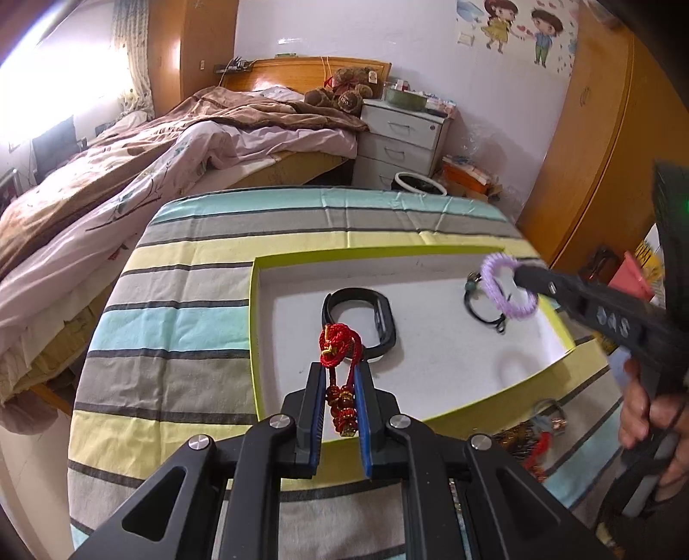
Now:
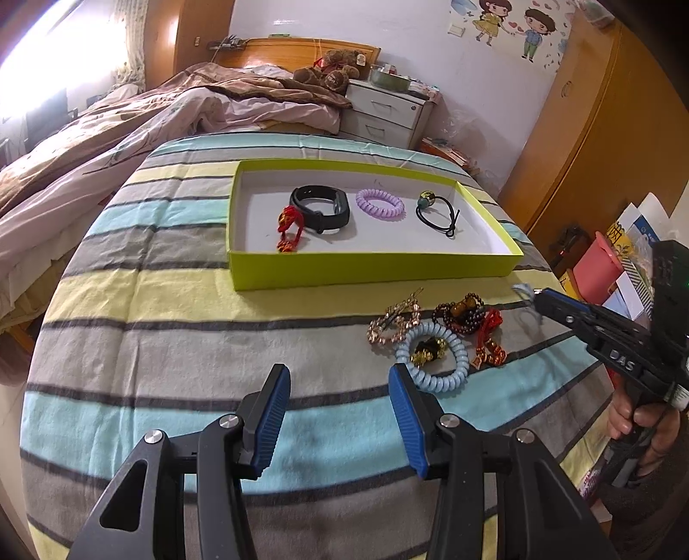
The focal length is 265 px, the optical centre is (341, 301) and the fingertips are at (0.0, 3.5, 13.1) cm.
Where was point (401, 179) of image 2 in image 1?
[445, 256]
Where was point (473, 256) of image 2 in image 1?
[530, 379]
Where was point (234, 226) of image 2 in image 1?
[260, 360]
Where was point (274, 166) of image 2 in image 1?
[299, 259]
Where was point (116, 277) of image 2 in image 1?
[136, 428]
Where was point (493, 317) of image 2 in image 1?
[542, 444]
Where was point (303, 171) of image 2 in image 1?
[335, 262]
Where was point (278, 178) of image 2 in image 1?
[304, 271]
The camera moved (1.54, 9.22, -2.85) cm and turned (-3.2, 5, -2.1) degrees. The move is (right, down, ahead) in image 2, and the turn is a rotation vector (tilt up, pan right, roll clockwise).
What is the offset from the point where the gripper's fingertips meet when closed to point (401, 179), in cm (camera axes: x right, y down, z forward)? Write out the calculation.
In image 1: (445, 256)
Lens distortion: too large to triangulate
Estimated depth: about 29.5 cm
Right of the camera: about 7.3 cm
Down from the camera: about -15.0 cm
Offset = (right, down, depth) - fingertips = (7.3, -15.0, 29.5) - (0.0, 3.5, 13.1) = (7.3, -18.5, 16.4) cm
If I closed now, would that point be between the fingertips? no
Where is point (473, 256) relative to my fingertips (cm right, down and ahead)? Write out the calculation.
In image 1: (530, 379)
Lens distortion: too large to triangulate
Estimated depth: about 20.2 cm
Right of the camera: about 11.1 cm
Down from the camera: about -3.8 cm
Offset = (right, down, depth) - fingertips = (11.1, -3.8, 20.2) - (0.0, 3.5, 13.1) = (11.1, -7.3, 7.1) cm
If I closed now, would that point be between the fingertips? no
